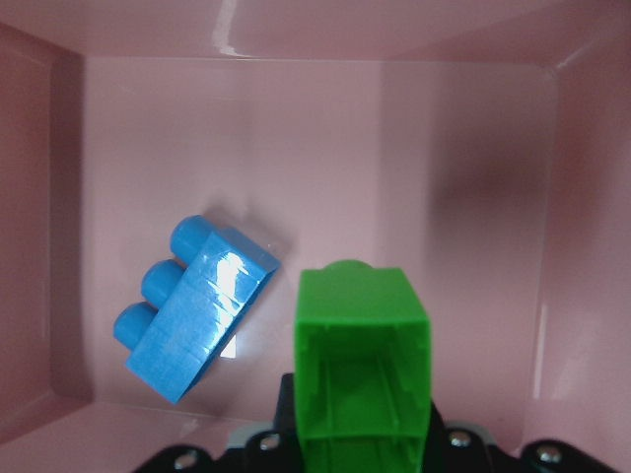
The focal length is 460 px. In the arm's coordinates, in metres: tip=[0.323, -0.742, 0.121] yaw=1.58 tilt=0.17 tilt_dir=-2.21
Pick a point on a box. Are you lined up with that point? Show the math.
Box: at (441, 142)
Where the gripper would land: (351, 401)
Error right in the picture ~ 0.045 m
Error up in the picture ~ 0.110 m
Picture right, in the arm's axes = (cos(yaw), sin(yaw)) = (cos(1.58), sin(1.58)) = (-0.009, 1.000)
Picture up, in the arm's axes = (-sin(yaw), cos(yaw)) = (-1.000, -0.009)
Move = error right * picture right + error up * picture up = 0.045 * (-0.009, 1.000) + 0.110 * (-1.000, -0.009) = (-0.110, 0.044) m
Goal = tip + move = (0.323, -0.742) + (-0.110, 0.044) = (0.213, -0.698) m
Length of the move = sqrt((-0.110)**2 + 0.044**2) = 0.118 m
Lined up (within 0.02 m)? 0.118 >= 0.02, so no
